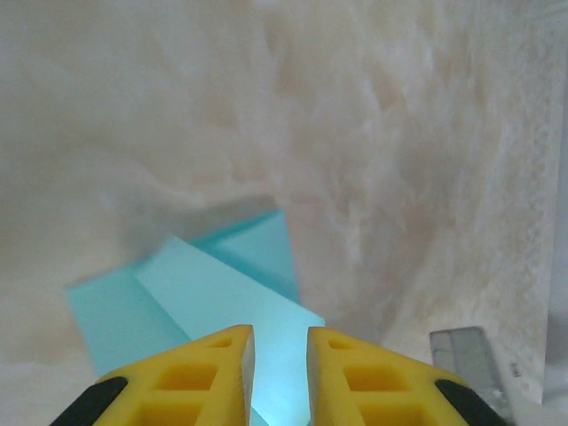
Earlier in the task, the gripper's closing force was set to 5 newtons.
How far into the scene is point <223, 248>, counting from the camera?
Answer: ~159 mm.
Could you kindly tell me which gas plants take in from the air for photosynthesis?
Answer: Plants take in carbon dioxide for photosynthesis.
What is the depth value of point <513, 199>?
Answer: ~418 mm.
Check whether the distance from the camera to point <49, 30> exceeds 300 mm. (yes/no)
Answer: No.
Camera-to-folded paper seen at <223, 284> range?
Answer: ~151 mm.
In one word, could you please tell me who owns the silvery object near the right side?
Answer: Unknown
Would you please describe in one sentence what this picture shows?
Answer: Two yellow gripper fingers are over a folded turquoise piece of paper on a beige, marbled surface, with a blurry silvery object off to the right.
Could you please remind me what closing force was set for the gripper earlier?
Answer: The gripper's closing force was set to 5 newtons.
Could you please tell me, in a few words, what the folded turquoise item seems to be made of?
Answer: Paper, it seems
